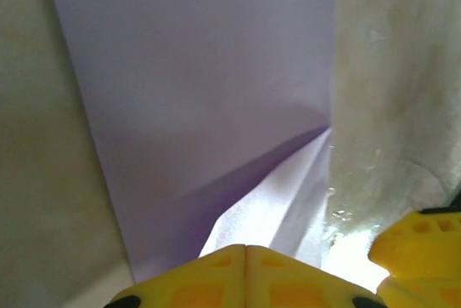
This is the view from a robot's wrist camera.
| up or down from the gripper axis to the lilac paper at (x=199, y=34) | up |
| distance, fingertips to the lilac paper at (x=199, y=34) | 6 centimeters |
